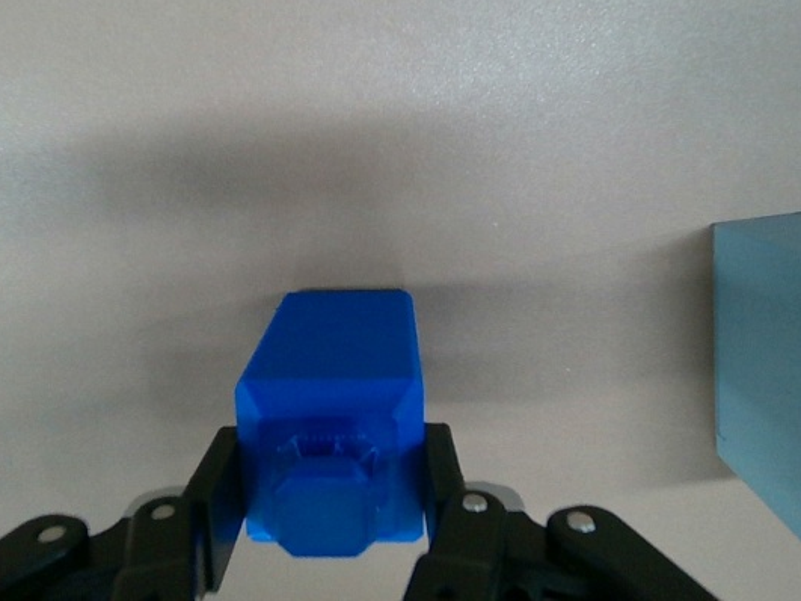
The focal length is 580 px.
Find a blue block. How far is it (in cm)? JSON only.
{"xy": [782, 268], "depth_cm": 16.6}
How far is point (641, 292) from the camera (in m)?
0.206
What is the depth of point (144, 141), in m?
0.198
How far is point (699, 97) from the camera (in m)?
0.191
